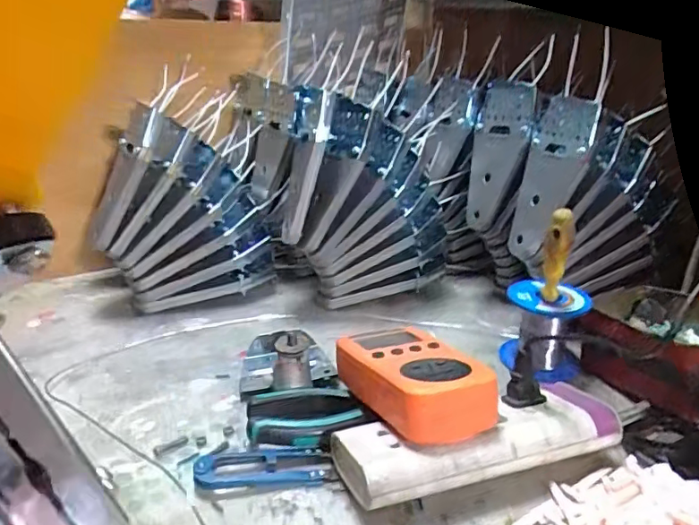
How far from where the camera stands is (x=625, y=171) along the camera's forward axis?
0.463m

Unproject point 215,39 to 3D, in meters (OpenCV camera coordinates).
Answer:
(-0.142, -0.235, 0.585)

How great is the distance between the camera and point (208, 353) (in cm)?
46.8

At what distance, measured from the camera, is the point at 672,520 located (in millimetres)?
292

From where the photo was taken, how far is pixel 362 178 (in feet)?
1.617

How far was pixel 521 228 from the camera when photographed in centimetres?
49.7

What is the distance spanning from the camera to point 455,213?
1.992 ft

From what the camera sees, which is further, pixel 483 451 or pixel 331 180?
pixel 331 180

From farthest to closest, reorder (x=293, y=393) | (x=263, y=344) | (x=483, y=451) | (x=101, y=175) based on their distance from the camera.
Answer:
(x=101, y=175) > (x=263, y=344) > (x=293, y=393) > (x=483, y=451)

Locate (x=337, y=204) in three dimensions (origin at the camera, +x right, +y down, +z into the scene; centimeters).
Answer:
(-1.1, -5.2, 50.2)

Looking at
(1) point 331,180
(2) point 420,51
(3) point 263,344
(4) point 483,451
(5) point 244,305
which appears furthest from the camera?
(2) point 420,51

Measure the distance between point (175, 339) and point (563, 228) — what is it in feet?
1.098

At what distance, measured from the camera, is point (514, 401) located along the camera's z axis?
36.1cm

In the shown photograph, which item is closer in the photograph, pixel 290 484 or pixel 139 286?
pixel 290 484

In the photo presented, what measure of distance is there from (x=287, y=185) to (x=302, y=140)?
0.047 m

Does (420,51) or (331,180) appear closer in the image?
(331,180)

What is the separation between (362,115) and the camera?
0.490 meters

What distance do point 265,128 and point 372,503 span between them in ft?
1.355

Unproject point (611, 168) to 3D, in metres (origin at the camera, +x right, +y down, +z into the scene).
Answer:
(0.217, -0.077, 0.458)

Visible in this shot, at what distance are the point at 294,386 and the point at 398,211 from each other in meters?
0.206

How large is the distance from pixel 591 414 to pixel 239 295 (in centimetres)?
34.5

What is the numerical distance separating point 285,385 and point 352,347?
57 millimetres

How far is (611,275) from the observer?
50.3 centimetres
